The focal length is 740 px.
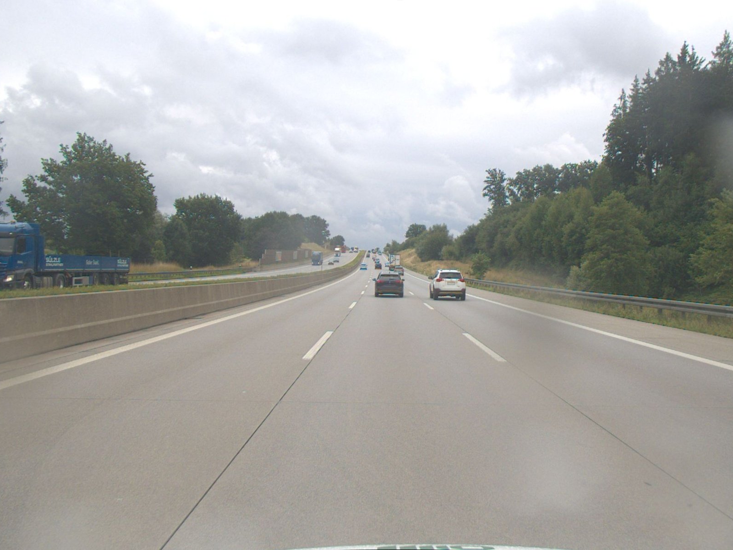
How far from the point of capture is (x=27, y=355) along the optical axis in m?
13.2

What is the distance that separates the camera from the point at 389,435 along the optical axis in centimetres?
703

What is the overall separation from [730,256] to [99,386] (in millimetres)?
55670

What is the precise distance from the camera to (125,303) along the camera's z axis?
18415 millimetres

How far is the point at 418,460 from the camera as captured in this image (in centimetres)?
608

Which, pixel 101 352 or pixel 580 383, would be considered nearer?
pixel 580 383

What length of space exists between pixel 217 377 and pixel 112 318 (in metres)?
7.72

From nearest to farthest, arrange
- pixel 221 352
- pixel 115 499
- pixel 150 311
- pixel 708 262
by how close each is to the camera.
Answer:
pixel 115 499
pixel 221 352
pixel 150 311
pixel 708 262

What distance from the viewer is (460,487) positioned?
5359 mm

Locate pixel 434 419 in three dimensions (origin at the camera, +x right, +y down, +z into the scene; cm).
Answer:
(72, 145, 779)

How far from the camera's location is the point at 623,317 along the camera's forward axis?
26.4 metres

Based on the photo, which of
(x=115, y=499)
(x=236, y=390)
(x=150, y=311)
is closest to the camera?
(x=115, y=499)

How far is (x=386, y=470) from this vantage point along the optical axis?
5.80 meters

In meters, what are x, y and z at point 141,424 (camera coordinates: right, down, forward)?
(-2.23, 1.41, 7.44)

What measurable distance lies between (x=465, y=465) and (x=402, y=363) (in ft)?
21.7

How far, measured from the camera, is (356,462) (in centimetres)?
606

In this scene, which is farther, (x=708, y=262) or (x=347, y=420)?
(x=708, y=262)

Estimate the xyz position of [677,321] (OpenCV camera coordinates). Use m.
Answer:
(9.89, 1.40, 23.14)

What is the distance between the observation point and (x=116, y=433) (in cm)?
709

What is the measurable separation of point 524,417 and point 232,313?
1981 cm

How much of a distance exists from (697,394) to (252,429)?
5.87 meters

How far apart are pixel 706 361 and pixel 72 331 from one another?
1226 centimetres

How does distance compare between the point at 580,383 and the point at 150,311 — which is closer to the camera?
the point at 580,383
